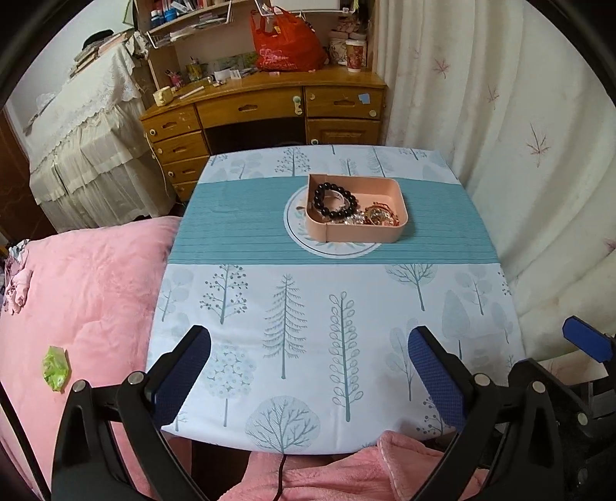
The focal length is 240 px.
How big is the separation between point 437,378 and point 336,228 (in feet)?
1.04

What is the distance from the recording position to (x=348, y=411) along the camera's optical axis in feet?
0.88

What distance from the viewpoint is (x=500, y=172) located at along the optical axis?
328mm

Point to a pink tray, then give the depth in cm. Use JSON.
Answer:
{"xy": [362, 231], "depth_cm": 37.9}

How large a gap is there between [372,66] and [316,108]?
17.04 inches

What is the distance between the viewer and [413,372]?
28.6 centimetres

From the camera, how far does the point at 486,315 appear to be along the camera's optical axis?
1.032 feet

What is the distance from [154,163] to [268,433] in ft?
4.74

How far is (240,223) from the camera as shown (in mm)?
445

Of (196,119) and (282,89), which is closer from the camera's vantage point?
(282,89)

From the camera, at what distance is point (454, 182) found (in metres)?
0.49

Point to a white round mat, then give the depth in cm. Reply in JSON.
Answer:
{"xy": [297, 227], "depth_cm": 43.1}

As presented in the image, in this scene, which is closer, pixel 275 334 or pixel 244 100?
pixel 275 334

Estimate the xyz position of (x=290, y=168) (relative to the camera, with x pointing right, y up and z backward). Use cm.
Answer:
(-3.8, 21.9, -52.8)

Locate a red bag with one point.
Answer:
(285, 42)

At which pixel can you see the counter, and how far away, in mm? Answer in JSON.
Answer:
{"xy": [385, 308], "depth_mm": 341}

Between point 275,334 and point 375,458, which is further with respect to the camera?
point 275,334

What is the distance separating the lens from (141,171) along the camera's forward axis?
1.02 metres

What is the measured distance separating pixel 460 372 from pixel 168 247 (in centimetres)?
73.7

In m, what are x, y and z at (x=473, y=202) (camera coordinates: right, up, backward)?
(0.397, 0.139, -0.448)

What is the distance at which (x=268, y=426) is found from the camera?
0.856 feet
